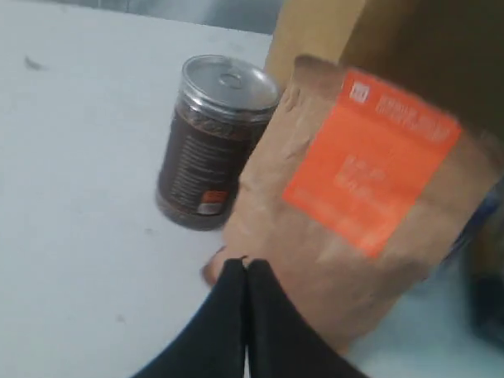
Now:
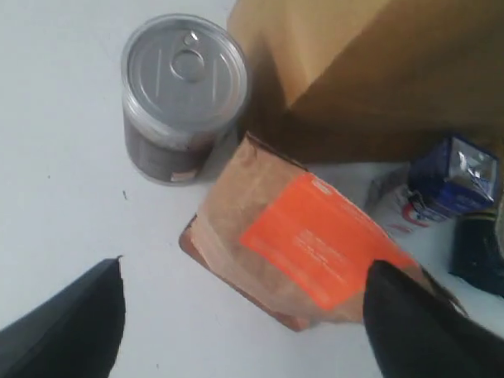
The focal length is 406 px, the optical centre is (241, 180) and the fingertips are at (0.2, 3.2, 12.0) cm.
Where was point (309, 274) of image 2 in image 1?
[355, 216]
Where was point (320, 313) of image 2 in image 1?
[367, 266]
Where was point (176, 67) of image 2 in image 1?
[223, 80]
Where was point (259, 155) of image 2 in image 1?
[302, 92]
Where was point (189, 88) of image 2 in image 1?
[233, 91]
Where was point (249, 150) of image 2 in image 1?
[293, 91]
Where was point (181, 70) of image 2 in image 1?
[227, 82]
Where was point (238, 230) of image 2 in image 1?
[283, 182]
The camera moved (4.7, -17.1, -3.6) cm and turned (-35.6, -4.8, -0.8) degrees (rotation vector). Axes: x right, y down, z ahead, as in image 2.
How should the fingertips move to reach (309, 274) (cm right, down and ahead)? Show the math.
Same point in image 1: (355, 216)
Lens distortion: small
With the camera's turn undone = (355, 216) rotated by (35.6, 4.8, 0.8) degrees = (417, -61)
Disparity in y = -61 - 274 = -335 px
Pixels from centre = -61 - 180 = -241 px
Depth = (focal length × move down - pixels from centre × move ahead) / disparity = (406 × (-17.1) - (-241) × (-3.6)) / (-335) = (-6942.6 - 867.6) / (-335) = -7810.2 / (-335) = 23.3 cm
Right of the camera = (x - centre x) × depth / focal length = (309 - 241) × 23.3 / 406 = 3.9 cm
Down from the camera = (y - centre y) × depth / focal length = (274 - 180) × 23.3 / 406 = 5.4 cm
Offset = (right, down, depth) - fingertips = (3.9, 5.4, 23.3) - (0.2, 3.2, 12.0) = (3.7, 2.2, 11.3) cm
Would closing now pinch that exact spot? no
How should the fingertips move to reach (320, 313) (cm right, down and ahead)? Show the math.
Same point in image 1: (367, 266)
Lens distortion: small
With the camera's turn undone = (367, 266) rotated by (35.6, 4.8, 0.8) degrees = (417, 3)
Disparity in y = 3 - 313 = -310 px
Pixels from centre = 3 - 180 = -177 px
Depth = (focal length × move down - pixels from centre × move ahead) / disparity = (406 × (-17.1) - (-177) × (-3.6)) / (-310) = (-6942.6 - 637.2) / (-310) = -7579.8 / (-310) = 24.5 cm
Right of the camera = (x - centre x) × depth / focal length = (320 - 241) × 24.5 / 406 = 4.8 cm
Down from the camera = (y - centre y) × depth / focal length = (313 - 180) × 24.5 / 406 = 8.0 cm
Offset = (right, down, depth) - fingertips = (4.8, 8.0, 24.5) - (0.2, 3.2, 12.0) = (4.6, 4.8, 12.5) cm
Would closing now pinch that exact spot? no
